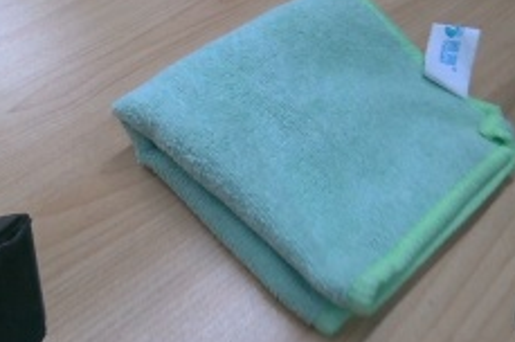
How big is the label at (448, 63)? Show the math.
Physical span ≈ 2.8 cm
Endpoints: (444, 86), (455, 26)
Span in the image = √((455 − 444)² + (86 − 26)²) = 61 px
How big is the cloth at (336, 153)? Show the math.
Physical span ≈ 11.8 cm
Endpoints: (221, 39), (436, 251)
Span in the image = √((436 − 221)² + (251 − 39)²) = 302 px
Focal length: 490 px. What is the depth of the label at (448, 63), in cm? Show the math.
Distance = focal length × physical span / span in the image = 490 × 2.8 / 61 = 22.5 cm
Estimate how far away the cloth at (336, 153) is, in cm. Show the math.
Distance = focal length × physical span / span in the image = 490 × 11.8 / 302 = 19.1 cm
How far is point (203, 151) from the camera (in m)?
0.177
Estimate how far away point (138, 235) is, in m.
0.185
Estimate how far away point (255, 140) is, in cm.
18.3
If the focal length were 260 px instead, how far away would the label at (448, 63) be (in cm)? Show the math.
Distance = focal length × physical span / span in the image = 260 × 2.8 / 61 = 11.9 cm
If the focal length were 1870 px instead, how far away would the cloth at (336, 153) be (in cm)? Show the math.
Distance = focal length × physical span / span in the image = 1870 × 11.8 / 302 = 73.1 cm
